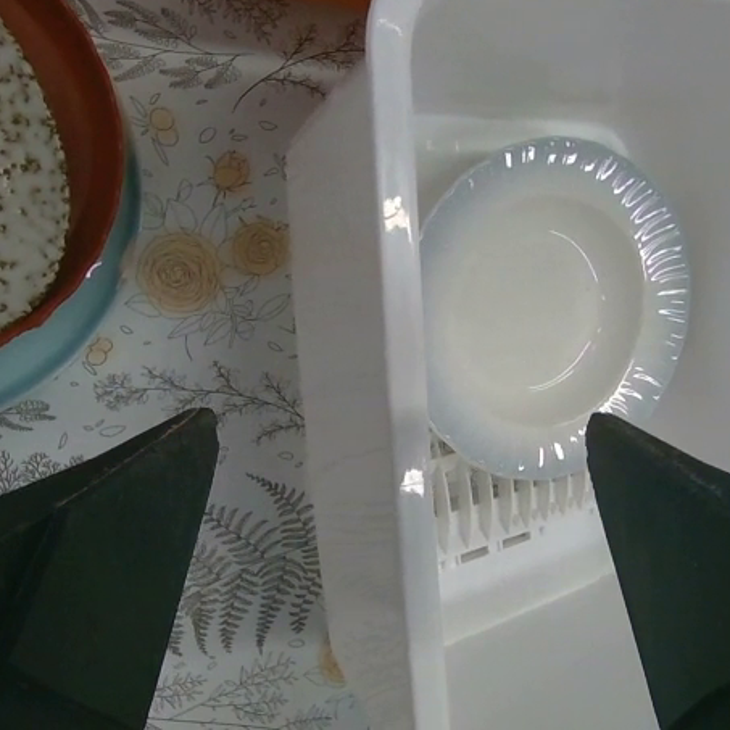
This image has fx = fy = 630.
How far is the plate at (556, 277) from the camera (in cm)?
33.8
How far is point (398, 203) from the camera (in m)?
0.169
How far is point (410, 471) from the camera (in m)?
0.181
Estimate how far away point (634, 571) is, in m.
0.118
